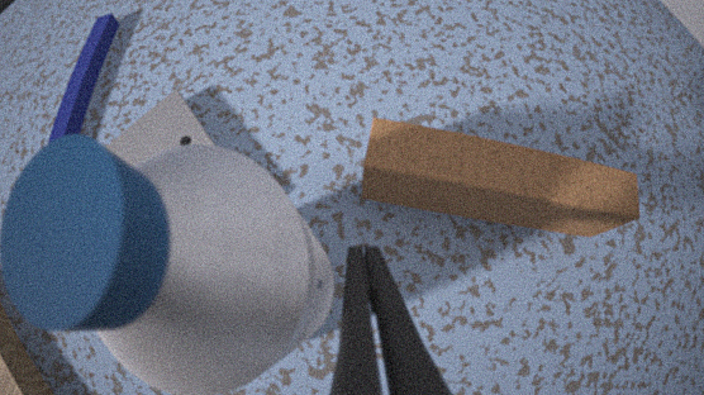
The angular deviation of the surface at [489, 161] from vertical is 90 deg.
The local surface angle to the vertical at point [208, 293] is 36 deg.
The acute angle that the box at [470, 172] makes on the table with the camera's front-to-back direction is 75 deg.
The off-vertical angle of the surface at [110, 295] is 0 deg.
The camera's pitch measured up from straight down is 17 deg.
